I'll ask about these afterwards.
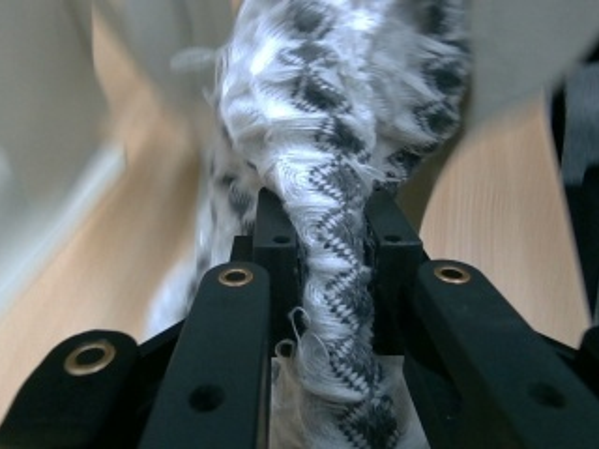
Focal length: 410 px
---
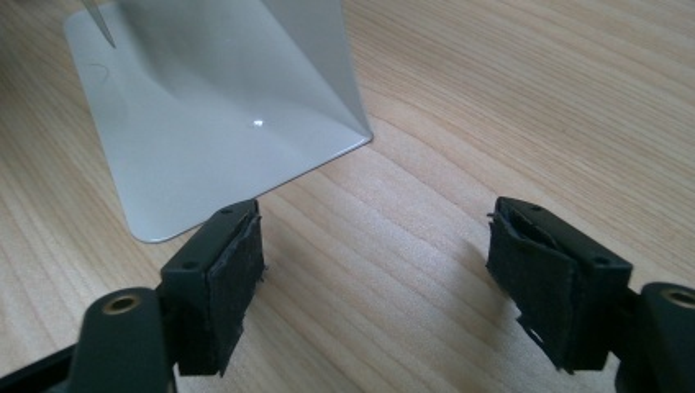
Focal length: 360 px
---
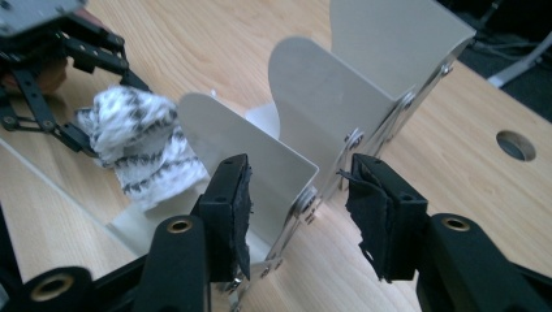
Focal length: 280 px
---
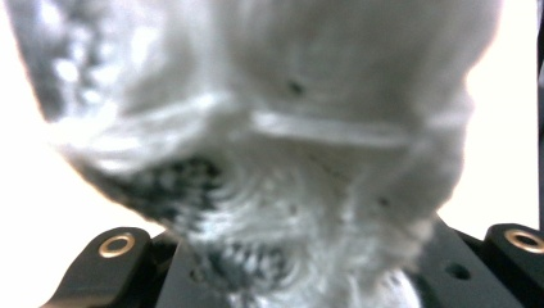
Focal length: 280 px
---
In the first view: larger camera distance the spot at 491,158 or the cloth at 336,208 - The spot at 491,158
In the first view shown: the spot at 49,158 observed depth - 211 millimetres
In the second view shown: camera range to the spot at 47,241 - 109 millimetres
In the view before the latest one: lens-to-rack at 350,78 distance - 183 millimetres
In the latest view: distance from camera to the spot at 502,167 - 173 millimetres
